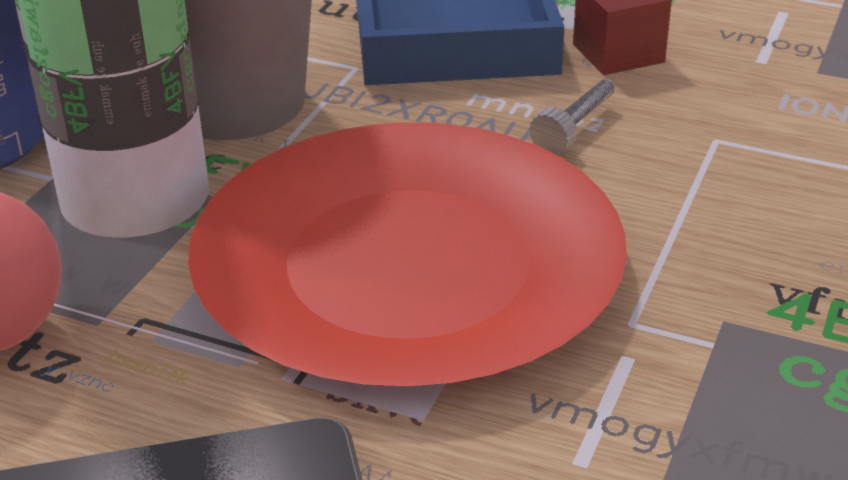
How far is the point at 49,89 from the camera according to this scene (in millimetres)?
486

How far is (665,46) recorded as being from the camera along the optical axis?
0.618m

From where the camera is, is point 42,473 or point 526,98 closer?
point 42,473

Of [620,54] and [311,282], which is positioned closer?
[311,282]

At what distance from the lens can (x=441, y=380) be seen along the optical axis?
0.430m

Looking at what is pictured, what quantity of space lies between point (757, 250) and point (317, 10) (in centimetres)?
27.1

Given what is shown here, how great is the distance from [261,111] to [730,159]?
0.199 m

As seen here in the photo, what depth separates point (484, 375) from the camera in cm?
43.2

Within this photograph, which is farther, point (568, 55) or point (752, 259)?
point (568, 55)

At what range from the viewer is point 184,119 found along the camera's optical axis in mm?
507

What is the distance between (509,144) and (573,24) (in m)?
0.136

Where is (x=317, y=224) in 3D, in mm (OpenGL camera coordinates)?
(-41, 6, -517)

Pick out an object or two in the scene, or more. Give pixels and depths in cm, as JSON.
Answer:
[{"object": "bolt", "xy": [561, 124], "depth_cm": 54.9}]

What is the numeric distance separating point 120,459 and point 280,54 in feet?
0.680

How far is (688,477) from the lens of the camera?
1.359 feet

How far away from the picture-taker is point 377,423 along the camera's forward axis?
0.435 m

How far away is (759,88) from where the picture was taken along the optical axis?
603 millimetres

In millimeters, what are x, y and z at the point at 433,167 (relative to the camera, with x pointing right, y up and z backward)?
(4, 29, -539)
